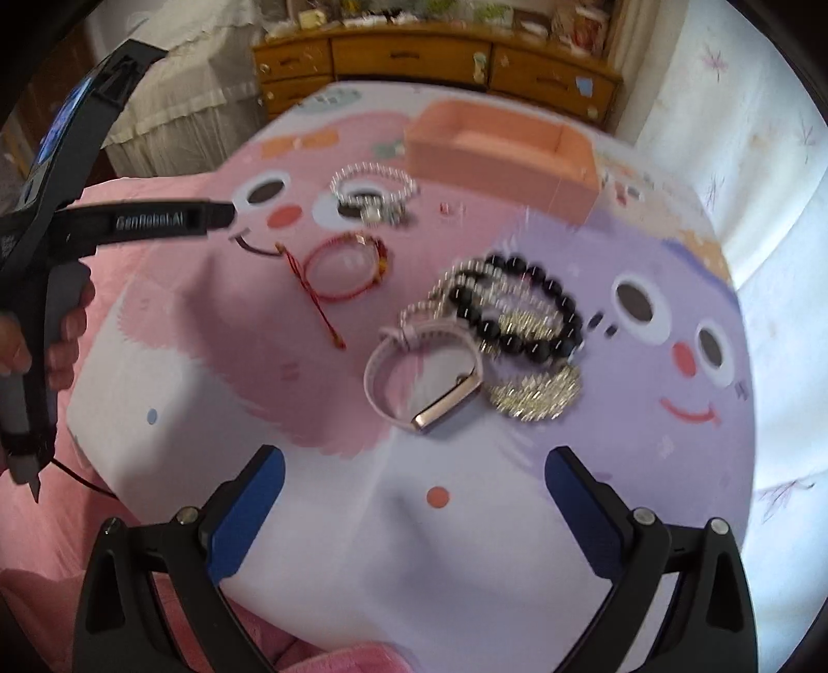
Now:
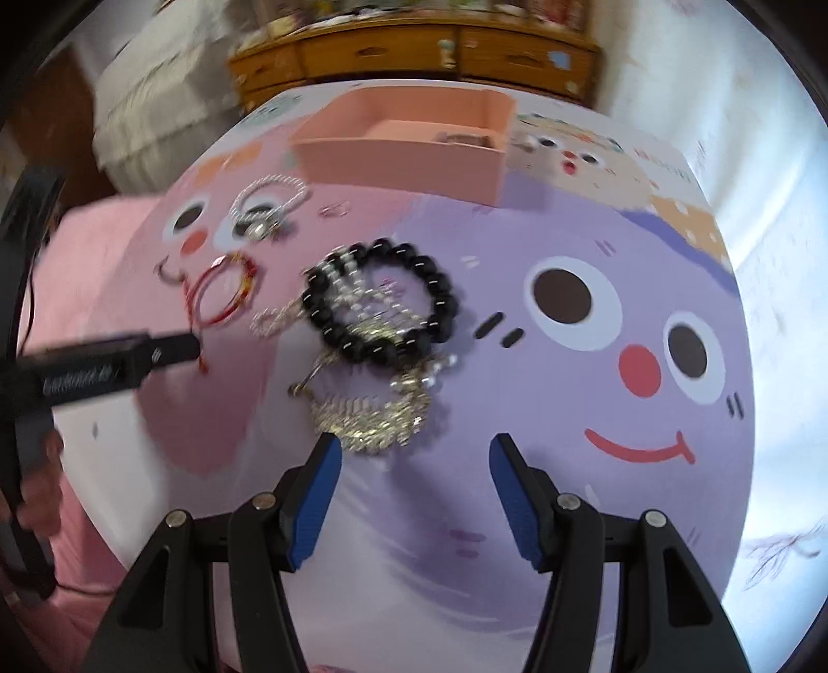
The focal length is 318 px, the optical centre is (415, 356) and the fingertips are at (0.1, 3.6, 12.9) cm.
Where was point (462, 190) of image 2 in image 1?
[558, 210]
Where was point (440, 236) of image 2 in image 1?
[549, 247]
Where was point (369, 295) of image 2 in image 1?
[509, 296]
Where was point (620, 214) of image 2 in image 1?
[661, 242]
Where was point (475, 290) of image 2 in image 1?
[581, 294]
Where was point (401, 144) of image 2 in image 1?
[509, 161]
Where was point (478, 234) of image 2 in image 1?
[575, 249]
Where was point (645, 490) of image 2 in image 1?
[695, 442]
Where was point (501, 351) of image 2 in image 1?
[606, 342]
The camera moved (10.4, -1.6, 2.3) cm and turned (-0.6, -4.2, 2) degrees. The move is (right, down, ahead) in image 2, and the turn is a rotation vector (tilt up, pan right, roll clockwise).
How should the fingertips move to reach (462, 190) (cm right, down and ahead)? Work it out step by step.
Same point in image 1: (558, 210)
Lens distortion: too large to triangulate
Depth ≈ 20.2 cm
Right of the camera ≈ 3.4 cm
Down from the camera ≈ -11.8 cm
From the fingertips = (right, down, depth) − fingertips = (3.4, -11.8, 20.2) − (0.1, 3.6, 12.9) = (3.3, -15.4, 7.3) cm
Would closing now pinch that exact spot? no
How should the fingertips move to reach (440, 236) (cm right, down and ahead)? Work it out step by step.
Same point in image 1: (549, 247)
Lens distortion: too large to triangulate
Depth ≈ 19.8 cm
Right of the camera ≈ 1.7 cm
Down from the camera ≈ -7.9 cm
From the fingertips = (right, down, depth) − fingertips = (1.7, -7.9, 19.8) − (0.1, 3.6, 12.9) = (1.6, -11.5, 6.9) cm
Would closing now pinch that exact spot? no
